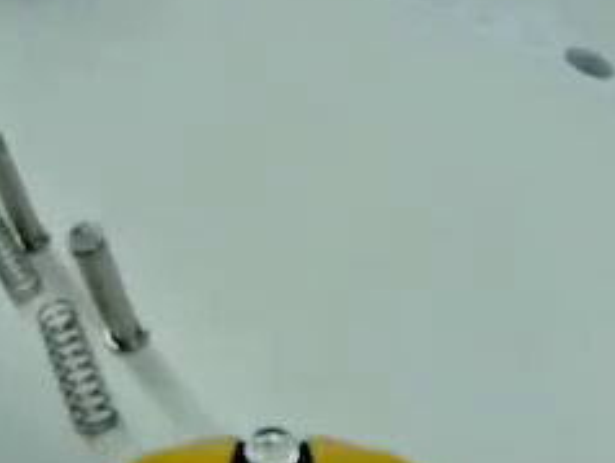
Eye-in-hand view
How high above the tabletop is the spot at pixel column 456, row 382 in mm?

0

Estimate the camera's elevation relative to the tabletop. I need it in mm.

172

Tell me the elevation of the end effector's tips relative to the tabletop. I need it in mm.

41

